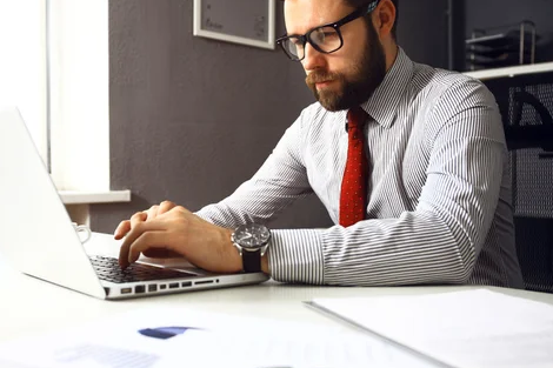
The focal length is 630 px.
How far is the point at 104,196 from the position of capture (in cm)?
217

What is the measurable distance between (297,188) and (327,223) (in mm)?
1411

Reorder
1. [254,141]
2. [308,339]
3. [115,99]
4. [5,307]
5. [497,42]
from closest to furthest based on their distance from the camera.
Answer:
[308,339] < [5,307] < [115,99] < [254,141] < [497,42]

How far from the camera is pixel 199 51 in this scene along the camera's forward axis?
2495 mm

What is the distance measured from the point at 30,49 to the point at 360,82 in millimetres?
1479

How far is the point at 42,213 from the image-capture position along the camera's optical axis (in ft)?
2.39

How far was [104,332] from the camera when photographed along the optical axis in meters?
0.58

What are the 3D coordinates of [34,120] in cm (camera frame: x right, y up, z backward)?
(-90, 24, -231)

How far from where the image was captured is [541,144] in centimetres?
133

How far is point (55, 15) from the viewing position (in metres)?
2.35

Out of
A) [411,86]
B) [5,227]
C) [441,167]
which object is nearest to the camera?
[5,227]

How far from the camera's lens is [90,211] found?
2.18m

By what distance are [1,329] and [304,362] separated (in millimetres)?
309

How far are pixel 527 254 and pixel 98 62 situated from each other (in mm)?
1597

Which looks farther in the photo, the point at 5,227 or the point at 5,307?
the point at 5,227

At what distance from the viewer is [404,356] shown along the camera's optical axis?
518 millimetres

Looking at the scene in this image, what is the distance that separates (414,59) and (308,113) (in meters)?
2.02

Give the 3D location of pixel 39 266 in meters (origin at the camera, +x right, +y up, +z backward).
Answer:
(-0.33, -0.11, -0.85)

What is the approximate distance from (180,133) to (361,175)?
125 cm

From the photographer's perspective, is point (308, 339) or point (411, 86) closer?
point (308, 339)

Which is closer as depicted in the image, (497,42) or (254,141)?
(254,141)

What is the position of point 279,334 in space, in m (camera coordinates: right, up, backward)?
(0.00, -0.14, -0.58)

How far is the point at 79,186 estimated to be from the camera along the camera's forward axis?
2337mm
